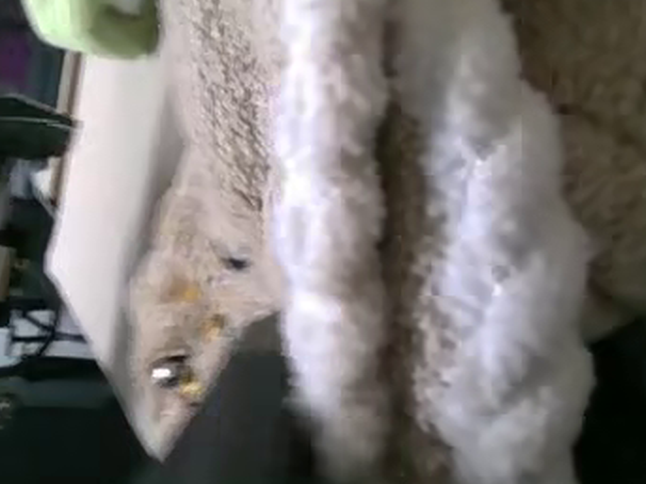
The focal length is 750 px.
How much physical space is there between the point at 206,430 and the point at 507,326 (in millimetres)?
25

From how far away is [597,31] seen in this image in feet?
0.203

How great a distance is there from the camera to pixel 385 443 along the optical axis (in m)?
0.059

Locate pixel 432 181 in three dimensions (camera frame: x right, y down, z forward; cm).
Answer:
(0.8, -0.5, 5.7)

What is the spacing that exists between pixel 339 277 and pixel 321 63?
17mm

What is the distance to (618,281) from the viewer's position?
64 millimetres

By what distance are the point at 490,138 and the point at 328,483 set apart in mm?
29

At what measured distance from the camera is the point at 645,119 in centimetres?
6.0

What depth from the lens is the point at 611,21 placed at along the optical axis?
61 millimetres

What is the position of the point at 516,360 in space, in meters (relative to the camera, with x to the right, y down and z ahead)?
(0.015, 0.009, 0.055)

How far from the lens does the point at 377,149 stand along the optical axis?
0.060 m

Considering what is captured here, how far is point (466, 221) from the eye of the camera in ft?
0.183

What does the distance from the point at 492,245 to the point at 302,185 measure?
1.5 centimetres

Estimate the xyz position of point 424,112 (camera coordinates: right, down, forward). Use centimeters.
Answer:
(0.8, -1.0, 5.7)

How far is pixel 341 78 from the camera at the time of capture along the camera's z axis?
0.185 feet

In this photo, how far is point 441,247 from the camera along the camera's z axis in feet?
0.187
